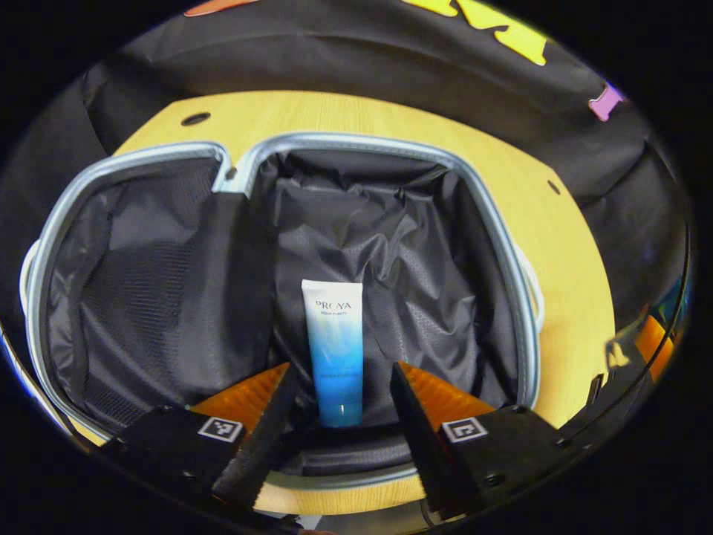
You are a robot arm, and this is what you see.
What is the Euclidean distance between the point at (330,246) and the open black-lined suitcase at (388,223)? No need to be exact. about 7 cm
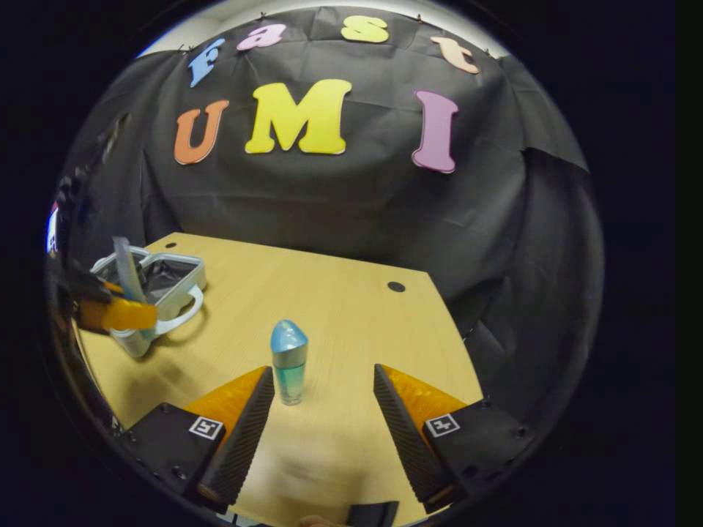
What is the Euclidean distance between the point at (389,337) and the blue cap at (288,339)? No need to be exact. about 28 cm
